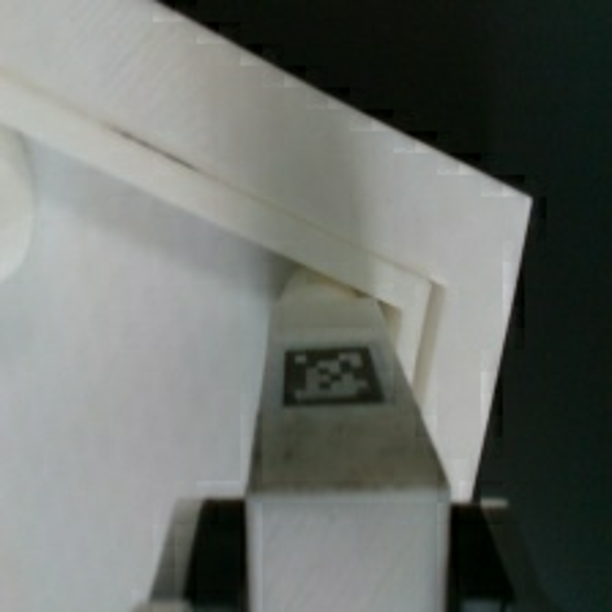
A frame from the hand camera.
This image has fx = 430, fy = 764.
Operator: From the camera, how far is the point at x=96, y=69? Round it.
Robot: 12 cm
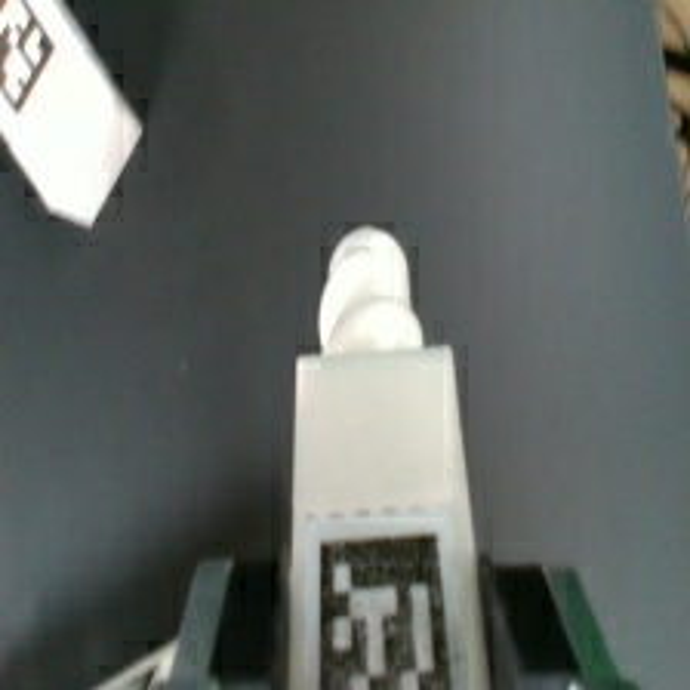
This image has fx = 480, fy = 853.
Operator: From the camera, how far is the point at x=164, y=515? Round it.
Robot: 19 cm
